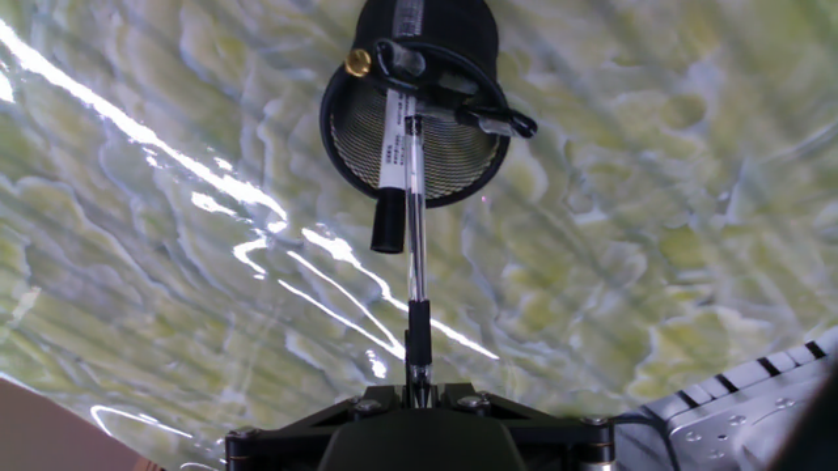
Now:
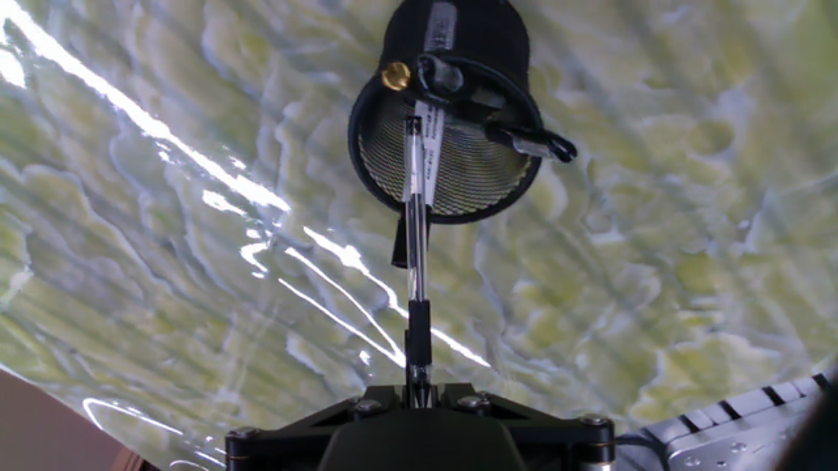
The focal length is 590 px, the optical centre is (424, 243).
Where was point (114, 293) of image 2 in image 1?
[114, 300]
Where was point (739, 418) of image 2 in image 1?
[736, 390]
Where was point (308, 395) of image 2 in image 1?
[310, 391]
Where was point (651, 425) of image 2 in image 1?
[650, 403]
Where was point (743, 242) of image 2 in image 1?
[724, 214]
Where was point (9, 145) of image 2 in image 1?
[2, 159]
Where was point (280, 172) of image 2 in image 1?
[266, 170]
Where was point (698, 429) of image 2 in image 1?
[697, 404]
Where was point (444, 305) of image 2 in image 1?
[436, 293]
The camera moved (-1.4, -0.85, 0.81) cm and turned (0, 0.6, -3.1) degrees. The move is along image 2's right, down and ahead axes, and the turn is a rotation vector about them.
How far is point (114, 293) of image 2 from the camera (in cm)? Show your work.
Same point in image 1: (114, 300)
Lens distortion: small
Without the rotation = (114, 300) rotated by (0, -0.6, 3.1) degrees = (103, 283)
Parallax in x = 103 - 114 = -11 px
Pixels from centre = 103 - 424 = -321 px
Depth = (focal length * move right - pixels from centre * move ahead) / parallax = (590 * (-1.4) - (-321) * 0.81) / (-11) = (-826 - (-260.01)) / (-11) = -565.99 / (-11) = 51.5 cm
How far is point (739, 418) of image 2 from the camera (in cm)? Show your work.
Same point in image 1: (736, 390)
Lens distortion: small
Without the rotation = (736, 390) rotated by (0, -0.6, 3.1) degrees = (720, 406)
Parallax in x = 720 - 739 = -19 px
Pixels from centre = 720 - 424 = 296 px
Depth = (focal length * move right - pixels from centre * move ahead) / parallax = (590 * (-1.4) - 296 * 0.81) / (-19) = (-826 - 239.76) / (-19) = -1065.76 / (-19) = 56.1 cm
